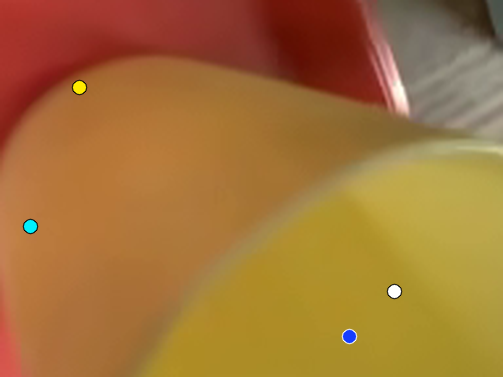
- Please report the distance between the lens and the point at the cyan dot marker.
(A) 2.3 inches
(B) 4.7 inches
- B
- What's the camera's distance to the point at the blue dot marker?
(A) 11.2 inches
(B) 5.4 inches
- B
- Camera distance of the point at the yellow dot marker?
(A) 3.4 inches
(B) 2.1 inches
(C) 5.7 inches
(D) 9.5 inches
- C
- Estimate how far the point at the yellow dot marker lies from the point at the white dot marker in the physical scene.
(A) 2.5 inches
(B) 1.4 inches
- A
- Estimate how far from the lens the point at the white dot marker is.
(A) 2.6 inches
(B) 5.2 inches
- B
